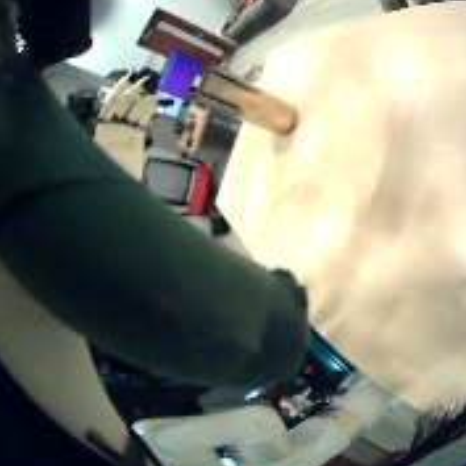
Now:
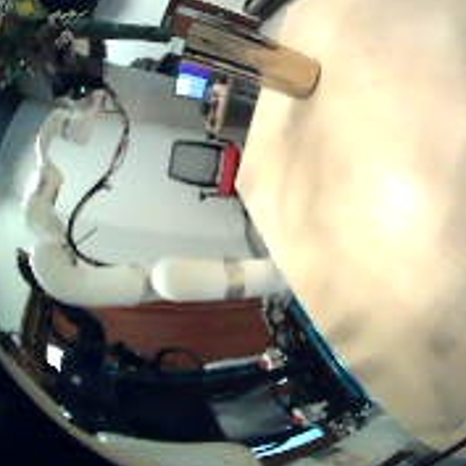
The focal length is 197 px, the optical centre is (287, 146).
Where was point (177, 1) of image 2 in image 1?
[159, 17]
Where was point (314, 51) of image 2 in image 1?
[294, 97]
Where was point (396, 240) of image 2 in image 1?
[349, 234]
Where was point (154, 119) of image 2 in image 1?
hidden
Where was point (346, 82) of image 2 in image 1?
[317, 128]
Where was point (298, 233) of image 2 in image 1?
[280, 237]
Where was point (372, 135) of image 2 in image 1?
[334, 166]
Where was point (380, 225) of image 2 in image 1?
[339, 225]
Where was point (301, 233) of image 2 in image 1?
[282, 237]
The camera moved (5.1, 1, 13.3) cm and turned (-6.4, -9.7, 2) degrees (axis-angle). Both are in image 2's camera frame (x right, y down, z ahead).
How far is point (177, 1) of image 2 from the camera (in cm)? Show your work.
Same point in image 1: (159, 17)
Lens distortion: too large to triangulate
Depth ≈ 302.4 cm
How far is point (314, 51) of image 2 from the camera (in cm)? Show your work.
Same point in image 1: (294, 97)
Lens distortion: too large to triangulate
Depth ≈ 46.0 cm
